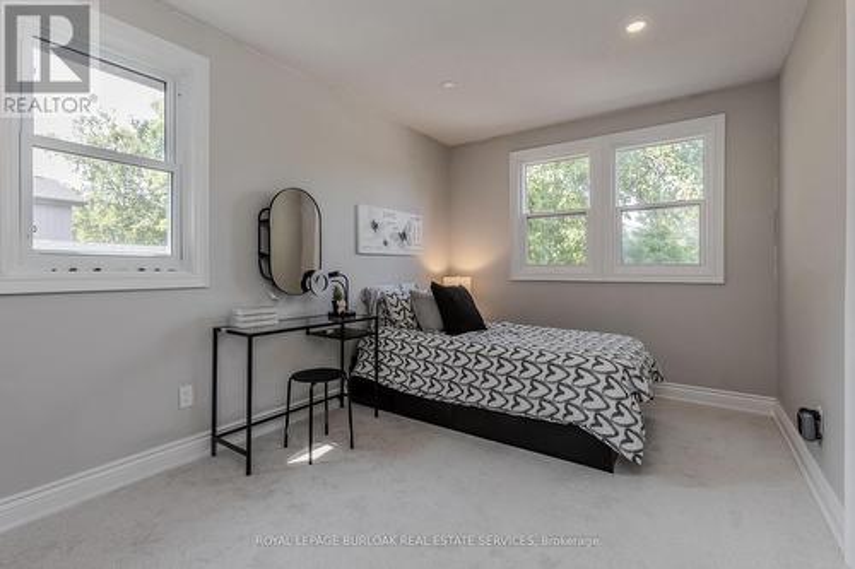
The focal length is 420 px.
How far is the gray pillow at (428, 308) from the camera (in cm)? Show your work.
Opposite edges: (420, 290), (432, 331)
Real size ≈ 33.9 cm
Size in the image = √((432 - 420)² + (331 - 290)²) = 43 px
Depth = focal length × real size / size in the image = 420 × 33.9 / 43 = 331.1 cm
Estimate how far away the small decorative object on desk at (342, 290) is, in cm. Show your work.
Opposite edges: (337, 270), (343, 315)
Real size ≈ 35.1 cm
Size in the image = √((343 - 337)² + (315 - 270)²) = 45 px
Depth = focal length × real size / size in the image = 420 × 35.1 / 45 = 327.6 cm
